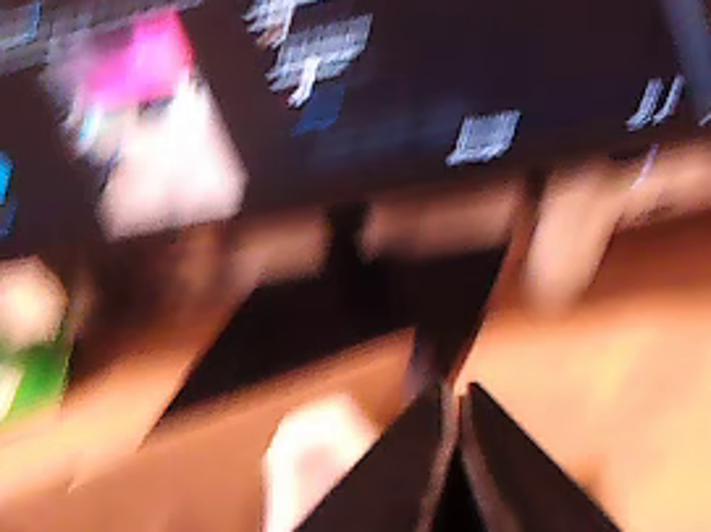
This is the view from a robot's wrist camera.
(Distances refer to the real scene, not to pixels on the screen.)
Between the point at (316,313) and the point at (444,108), the distance is 23.7 centimetres.
The point at (158,79) has a depth from the camera of 57.9 centimetres.
Seen from the camera, the point at (316,313) lies further off than the point at (568,326) by about 11.7 centimetres.
In camera coordinates, the point at (444,108) has a depth of 52.2 centimetres.
